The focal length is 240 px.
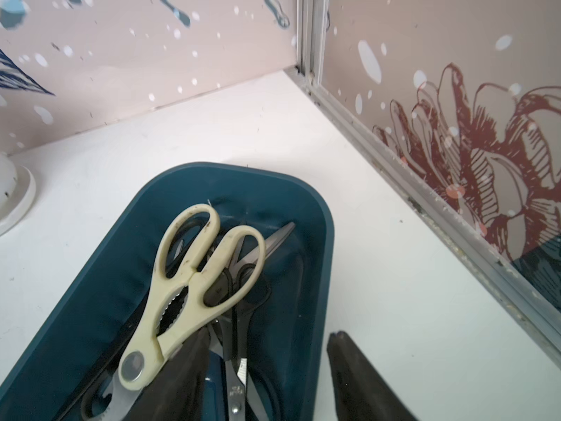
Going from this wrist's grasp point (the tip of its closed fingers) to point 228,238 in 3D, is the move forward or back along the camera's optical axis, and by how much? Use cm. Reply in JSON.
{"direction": "forward", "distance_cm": 8.6}

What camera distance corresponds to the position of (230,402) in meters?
0.155

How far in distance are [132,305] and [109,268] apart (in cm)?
4.2

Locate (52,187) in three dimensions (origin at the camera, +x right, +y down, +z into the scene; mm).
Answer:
(-288, -27, 275)

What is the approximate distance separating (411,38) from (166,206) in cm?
32.6

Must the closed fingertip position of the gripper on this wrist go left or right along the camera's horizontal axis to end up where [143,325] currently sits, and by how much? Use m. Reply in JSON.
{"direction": "left", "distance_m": 0.088}

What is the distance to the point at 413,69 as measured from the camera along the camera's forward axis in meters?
0.294

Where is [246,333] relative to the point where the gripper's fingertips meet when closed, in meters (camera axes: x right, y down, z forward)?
(-0.020, 0.035, 0.080)

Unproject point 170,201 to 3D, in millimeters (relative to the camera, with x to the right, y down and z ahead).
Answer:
(-110, -8, 227)

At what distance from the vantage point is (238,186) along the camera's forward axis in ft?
0.724

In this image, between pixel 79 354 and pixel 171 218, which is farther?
pixel 171 218

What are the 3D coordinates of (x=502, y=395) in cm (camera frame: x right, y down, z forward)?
(15.3, 12.0, 17.6)

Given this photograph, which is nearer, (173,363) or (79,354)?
(173,363)

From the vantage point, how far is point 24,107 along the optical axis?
1.059 ft

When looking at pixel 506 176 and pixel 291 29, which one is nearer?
pixel 506 176

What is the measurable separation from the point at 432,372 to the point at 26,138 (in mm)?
579

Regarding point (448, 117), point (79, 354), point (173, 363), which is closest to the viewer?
point (173, 363)

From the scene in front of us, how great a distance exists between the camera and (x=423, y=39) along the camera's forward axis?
27.1cm

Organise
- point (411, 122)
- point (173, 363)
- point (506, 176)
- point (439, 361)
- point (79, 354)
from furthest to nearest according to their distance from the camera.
point (411, 122)
point (506, 176)
point (439, 361)
point (79, 354)
point (173, 363)

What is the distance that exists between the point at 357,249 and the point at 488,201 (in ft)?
0.512

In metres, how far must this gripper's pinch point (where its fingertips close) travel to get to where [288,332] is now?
0.103

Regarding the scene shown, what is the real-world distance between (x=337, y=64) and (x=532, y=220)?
325mm

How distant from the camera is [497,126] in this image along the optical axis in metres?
0.237

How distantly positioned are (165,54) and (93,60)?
3.99 inches

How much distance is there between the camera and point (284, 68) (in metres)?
0.451

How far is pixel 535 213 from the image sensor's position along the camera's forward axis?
0.233 metres

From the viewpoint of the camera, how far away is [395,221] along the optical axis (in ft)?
0.833
